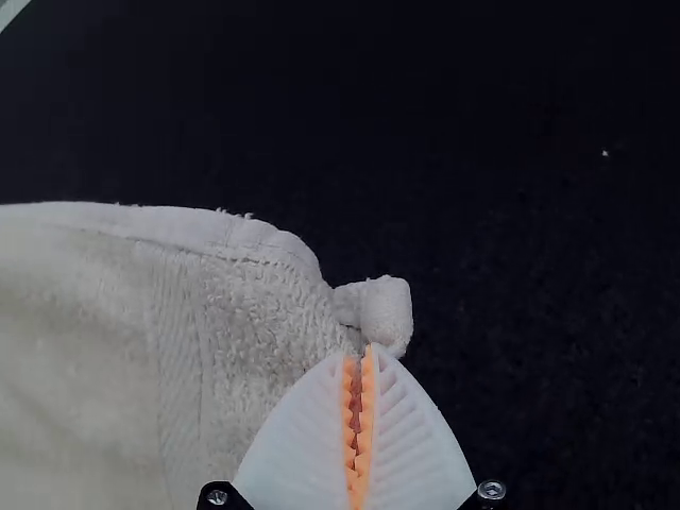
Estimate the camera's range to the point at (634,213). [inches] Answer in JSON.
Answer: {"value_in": 8.5}
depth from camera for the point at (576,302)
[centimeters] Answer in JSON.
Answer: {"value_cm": 20.4}
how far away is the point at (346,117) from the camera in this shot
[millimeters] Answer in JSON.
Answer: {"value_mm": 290}
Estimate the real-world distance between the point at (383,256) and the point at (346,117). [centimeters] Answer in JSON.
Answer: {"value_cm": 8.9}
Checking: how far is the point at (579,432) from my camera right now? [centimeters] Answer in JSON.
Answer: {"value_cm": 17.8}
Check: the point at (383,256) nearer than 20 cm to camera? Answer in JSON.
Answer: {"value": false}
